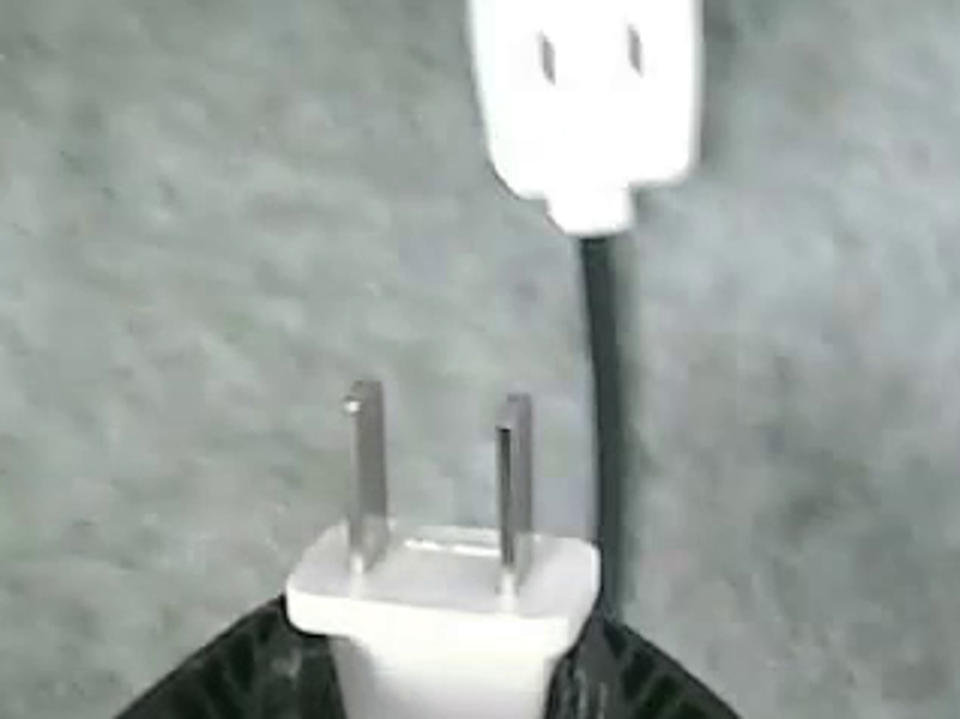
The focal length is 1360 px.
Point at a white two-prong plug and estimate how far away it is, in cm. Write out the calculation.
Location: (451, 623)
Edges: (291, 614), (547, 685)
Span in the image = √((547 − 291)² + (685 − 614)²) = 266 px
Real span ≈ 2.4 cm
Distance from the camera = focal length × real span / span in the image = 1360 × 2.4 / 266 = 12.3 cm
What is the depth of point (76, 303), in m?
0.208
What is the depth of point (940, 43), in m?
0.201
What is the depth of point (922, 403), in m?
0.223
